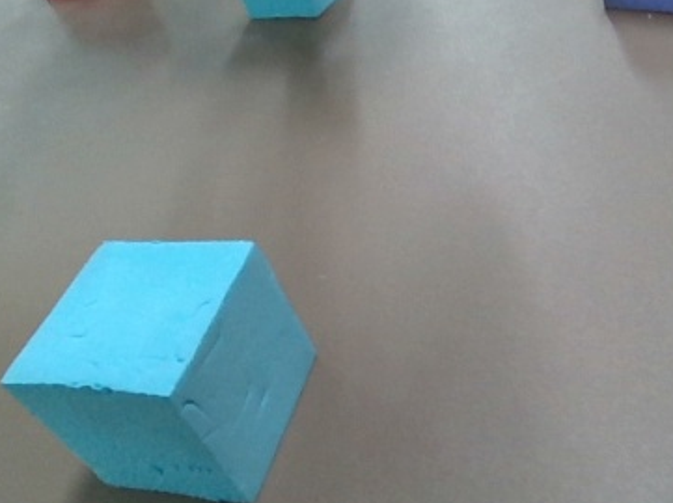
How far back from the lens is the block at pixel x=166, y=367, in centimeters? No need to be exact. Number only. 19
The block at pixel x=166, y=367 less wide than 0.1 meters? Yes
